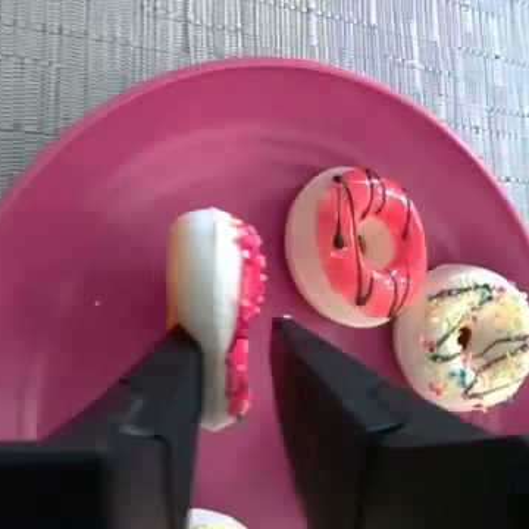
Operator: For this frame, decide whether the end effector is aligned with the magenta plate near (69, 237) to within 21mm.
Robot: no
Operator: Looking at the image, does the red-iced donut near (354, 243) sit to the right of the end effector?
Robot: yes
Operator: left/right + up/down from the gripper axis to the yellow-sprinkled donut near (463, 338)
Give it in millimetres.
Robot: 75mm to the right, then 22mm down
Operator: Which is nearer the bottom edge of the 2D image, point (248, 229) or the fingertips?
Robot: the fingertips
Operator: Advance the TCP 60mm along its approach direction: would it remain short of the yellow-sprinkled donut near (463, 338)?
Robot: no
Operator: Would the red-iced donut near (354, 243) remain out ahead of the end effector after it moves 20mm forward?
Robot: yes
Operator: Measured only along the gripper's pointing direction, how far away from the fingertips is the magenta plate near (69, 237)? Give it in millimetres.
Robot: ~18mm
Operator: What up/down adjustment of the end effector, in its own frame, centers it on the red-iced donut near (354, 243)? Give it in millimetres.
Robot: 13mm up
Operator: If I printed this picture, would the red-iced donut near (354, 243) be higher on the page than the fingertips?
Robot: yes
